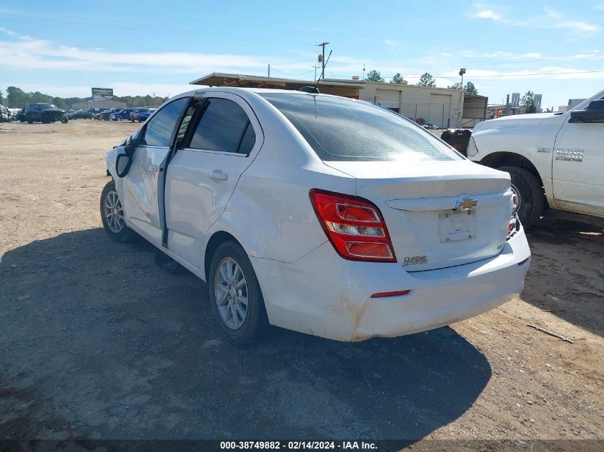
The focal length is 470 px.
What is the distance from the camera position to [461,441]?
248cm

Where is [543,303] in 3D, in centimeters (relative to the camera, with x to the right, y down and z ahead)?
(220, 70, 433)

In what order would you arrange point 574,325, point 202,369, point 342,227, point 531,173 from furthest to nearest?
1. point 531,173
2. point 574,325
3. point 202,369
4. point 342,227

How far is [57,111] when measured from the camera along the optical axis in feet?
143

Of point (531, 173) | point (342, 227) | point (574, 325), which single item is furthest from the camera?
point (531, 173)

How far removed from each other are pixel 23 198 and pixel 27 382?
6.24 m

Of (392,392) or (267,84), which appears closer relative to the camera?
(392,392)

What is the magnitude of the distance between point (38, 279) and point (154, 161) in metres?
1.62

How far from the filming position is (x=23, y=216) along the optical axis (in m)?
6.95

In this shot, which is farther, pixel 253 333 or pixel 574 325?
pixel 574 325

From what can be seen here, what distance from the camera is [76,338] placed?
3.47 metres

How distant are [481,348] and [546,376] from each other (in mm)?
457

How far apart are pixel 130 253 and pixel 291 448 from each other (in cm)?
357

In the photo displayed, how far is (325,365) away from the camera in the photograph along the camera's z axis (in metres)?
3.16

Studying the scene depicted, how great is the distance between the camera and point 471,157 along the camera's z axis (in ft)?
22.3

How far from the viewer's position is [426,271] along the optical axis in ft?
8.79

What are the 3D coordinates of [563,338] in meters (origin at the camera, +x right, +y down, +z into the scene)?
(2.02, 0.87, 3.67)

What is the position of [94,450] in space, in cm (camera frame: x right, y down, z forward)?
(-103, 111, 235)

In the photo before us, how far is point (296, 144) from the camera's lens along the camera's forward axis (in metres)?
2.95

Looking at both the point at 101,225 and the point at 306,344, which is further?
the point at 101,225

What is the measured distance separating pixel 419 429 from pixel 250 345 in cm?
122

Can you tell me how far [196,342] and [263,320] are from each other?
0.65 metres

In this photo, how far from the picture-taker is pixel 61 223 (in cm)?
660
